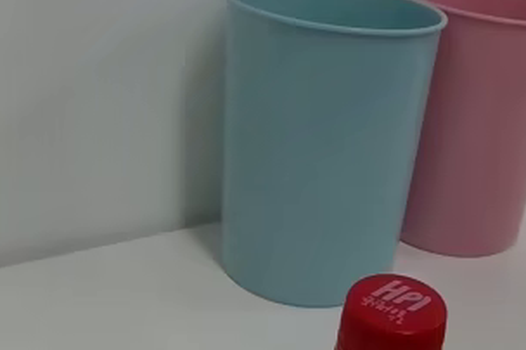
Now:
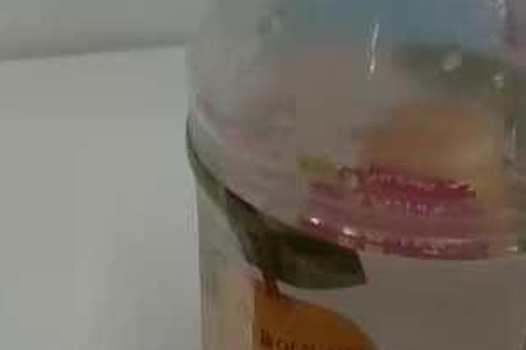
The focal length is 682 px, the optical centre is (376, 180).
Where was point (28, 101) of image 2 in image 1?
[20, 314]
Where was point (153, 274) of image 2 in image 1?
out of view
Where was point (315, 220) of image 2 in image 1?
out of view
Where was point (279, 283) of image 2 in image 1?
out of view
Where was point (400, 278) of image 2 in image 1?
out of view
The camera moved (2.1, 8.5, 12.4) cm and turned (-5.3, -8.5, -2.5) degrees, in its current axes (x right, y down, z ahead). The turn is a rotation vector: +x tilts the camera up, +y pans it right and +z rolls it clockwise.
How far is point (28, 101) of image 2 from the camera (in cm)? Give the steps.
In image 1: (20, 314)
Lens distortion: small
Corrected for the turn = (20, 314) rotated by (5.3, 8.5, 2.5) degrees = (140, 231)
Shift in y = 231 - 101 = 130 px
Pixels from centre = 231 - 180 = 51 px
Depth = (focal length × move down - pixels from centre × move ahead) / shift = (682 × 8.5 - 51 × 12.4) / 130 = (5797 - 632.4) / 130 = 5164.6 / 130 = 39.7 cm
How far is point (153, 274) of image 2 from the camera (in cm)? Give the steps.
In image 1: out of view, so can't triangulate
Depth ≈ 27.9 cm
